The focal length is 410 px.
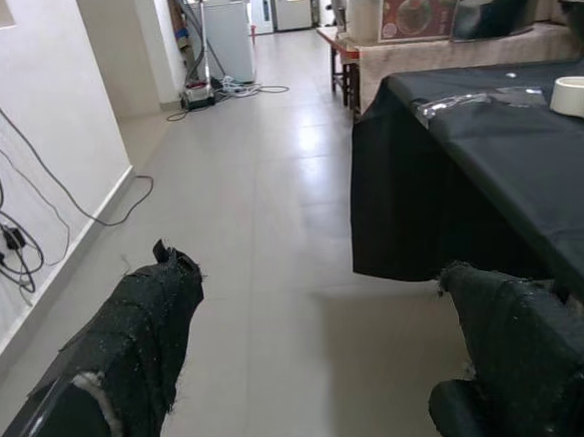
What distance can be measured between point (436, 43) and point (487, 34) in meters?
0.132

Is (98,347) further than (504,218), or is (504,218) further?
(504,218)

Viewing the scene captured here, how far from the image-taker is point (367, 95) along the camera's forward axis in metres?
1.085

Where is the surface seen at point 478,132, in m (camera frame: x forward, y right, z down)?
(0.485, 0.225, -0.104)

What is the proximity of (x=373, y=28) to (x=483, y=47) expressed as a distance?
28.6cm

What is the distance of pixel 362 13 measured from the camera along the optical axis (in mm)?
1049

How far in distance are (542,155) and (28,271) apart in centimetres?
138.8

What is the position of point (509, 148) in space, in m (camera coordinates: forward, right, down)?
(0.438, 0.237, -0.077)

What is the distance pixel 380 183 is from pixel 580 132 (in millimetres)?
457

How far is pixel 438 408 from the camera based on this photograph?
0.297ft

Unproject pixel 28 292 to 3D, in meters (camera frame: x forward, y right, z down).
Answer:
(1.259, -0.808, 0.229)

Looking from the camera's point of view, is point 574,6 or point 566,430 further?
point 574,6

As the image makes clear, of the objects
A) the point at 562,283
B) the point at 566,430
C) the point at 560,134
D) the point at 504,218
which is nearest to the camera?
the point at 566,430

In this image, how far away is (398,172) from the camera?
869 millimetres

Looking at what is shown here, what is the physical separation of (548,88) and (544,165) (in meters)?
0.284

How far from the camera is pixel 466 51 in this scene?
3.416 feet

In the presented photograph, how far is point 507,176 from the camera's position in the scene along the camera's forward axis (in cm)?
38.6

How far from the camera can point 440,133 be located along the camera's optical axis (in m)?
0.513

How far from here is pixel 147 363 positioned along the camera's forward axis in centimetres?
7.4

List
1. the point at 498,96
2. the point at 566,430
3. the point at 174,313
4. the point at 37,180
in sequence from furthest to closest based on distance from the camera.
1. the point at 37,180
2. the point at 498,96
3. the point at 174,313
4. the point at 566,430

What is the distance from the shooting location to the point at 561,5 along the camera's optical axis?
0.872 m

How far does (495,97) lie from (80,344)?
65.0 cm

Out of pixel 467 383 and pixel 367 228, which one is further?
pixel 367 228
